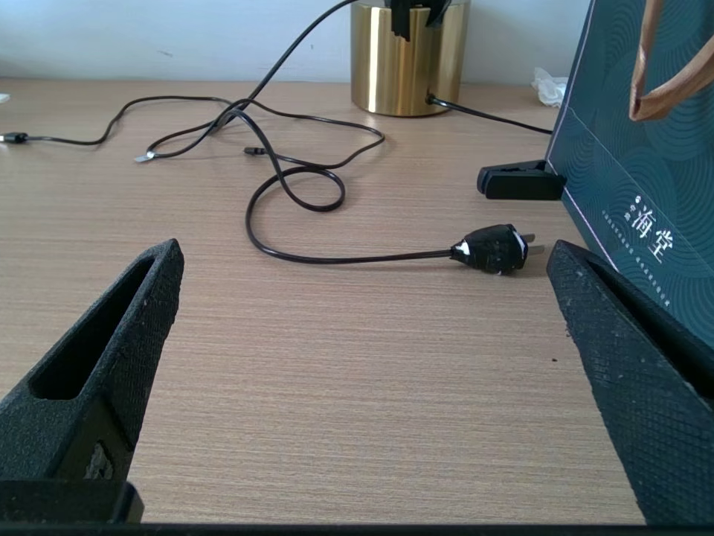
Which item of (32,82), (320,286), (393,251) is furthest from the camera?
(32,82)

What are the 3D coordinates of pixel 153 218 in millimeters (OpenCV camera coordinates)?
(-151, -36, 347)

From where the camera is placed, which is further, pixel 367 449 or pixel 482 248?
pixel 482 248

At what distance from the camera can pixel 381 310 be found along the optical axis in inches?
11.01

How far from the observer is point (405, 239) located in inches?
13.23

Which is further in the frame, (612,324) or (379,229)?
(379,229)

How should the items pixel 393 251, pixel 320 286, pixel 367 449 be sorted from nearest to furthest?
pixel 367 449 → pixel 320 286 → pixel 393 251

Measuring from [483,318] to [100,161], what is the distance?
35.2 cm

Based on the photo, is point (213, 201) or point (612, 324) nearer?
point (612, 324)

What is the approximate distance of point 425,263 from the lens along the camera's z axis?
12.50 inches

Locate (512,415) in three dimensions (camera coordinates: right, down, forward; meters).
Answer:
(0.072, 0.069, 0.229)

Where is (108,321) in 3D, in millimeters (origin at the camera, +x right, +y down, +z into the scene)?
(-46, 10, 86)

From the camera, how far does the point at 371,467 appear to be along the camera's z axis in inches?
8.00

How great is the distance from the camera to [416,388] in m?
0.237

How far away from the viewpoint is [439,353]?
25.7 centimetres

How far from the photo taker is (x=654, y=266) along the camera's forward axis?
0.267 m

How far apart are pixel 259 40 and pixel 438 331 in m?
0.448

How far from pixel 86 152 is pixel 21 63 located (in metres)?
0.271

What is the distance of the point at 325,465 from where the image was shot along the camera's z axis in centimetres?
20.2

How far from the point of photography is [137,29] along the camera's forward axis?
1.806 ft

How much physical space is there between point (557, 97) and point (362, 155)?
0.233 m

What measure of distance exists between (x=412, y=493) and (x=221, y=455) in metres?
0.082

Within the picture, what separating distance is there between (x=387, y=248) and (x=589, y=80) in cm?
18.5
